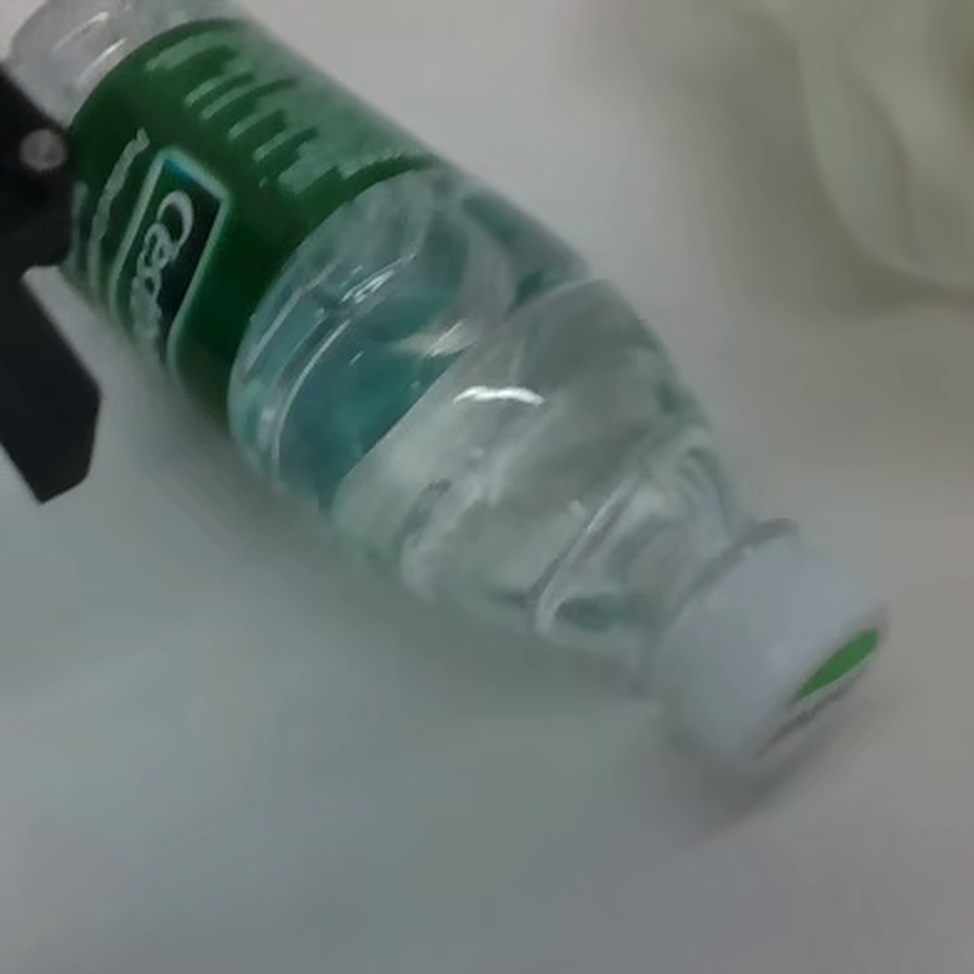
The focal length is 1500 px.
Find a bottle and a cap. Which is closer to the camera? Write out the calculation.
Bottle: at (404, 349), depth ≈ 22.0 cm
Cap: at (780, 633), depth ≈ 19.9 cm
Compare the depths: 19.9 < 22.0
Answer: cap
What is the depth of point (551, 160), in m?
0.306
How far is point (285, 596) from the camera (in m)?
0.267
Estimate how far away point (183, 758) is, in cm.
25.4
